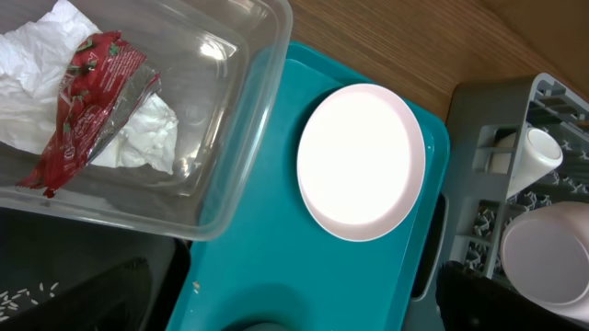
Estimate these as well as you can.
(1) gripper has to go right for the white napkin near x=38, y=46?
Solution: Nope
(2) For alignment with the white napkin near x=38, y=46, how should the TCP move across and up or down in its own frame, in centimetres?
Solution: Left by 18.8 cm / up by 5.6 cm
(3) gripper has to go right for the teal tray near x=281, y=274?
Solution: Nope
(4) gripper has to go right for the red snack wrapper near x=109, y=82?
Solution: Nope
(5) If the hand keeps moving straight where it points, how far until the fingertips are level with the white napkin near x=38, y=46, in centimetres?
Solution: 16.1 cm
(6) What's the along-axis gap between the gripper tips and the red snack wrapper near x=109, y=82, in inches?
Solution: 5.7 in
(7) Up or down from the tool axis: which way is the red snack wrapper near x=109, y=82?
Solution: Up
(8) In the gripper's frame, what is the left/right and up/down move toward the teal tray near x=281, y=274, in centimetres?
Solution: Left by 1.7 cm / down by 19.1 cm
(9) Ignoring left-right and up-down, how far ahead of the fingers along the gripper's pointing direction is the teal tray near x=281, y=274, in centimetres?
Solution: 18.4 cm
